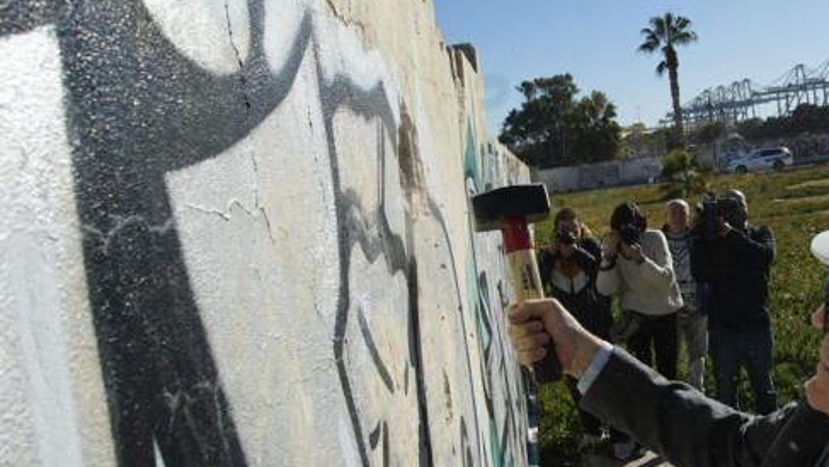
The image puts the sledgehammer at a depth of 1.43 m.
